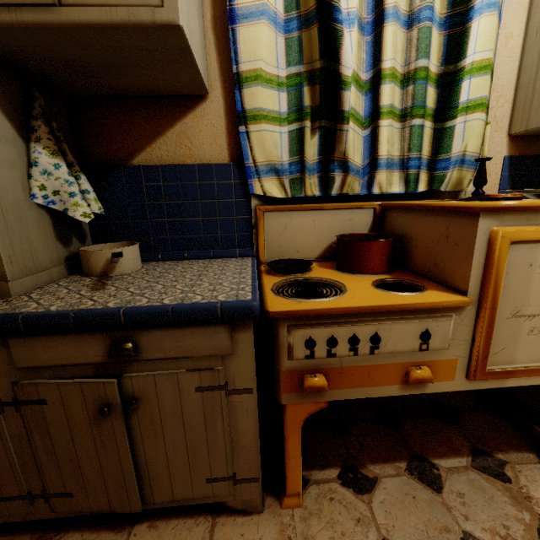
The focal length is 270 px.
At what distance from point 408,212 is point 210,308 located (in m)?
0.90

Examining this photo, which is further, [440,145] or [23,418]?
[440,145]

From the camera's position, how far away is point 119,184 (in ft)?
4.09

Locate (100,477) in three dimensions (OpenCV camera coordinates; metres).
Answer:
(-0.54, 0.66, 0.85)

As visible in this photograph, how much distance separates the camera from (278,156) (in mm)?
1245

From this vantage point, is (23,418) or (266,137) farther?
(266,137)

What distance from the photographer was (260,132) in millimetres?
1181

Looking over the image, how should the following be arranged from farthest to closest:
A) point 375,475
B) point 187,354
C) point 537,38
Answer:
1. point 537,38
2. point 375,475
3. point 187,354

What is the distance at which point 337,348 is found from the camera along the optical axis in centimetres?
83

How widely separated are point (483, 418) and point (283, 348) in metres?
1.24

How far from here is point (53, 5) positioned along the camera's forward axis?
691 mm

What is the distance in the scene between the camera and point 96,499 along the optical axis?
0.88m

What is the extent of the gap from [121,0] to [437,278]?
1.25 m

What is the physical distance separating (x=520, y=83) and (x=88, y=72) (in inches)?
72.8

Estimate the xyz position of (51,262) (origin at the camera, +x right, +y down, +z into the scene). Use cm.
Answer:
(-84, -3, 103)

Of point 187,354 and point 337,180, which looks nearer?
point 187,354

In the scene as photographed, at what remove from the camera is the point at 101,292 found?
87cm

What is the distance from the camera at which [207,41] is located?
116cm

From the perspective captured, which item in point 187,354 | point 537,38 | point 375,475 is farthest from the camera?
point 537,38

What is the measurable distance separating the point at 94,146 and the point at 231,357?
1.15 meters

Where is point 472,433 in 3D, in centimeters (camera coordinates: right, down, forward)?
(95, 76, 126)

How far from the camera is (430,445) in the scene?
3.94 ft

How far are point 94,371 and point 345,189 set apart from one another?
1192 mm
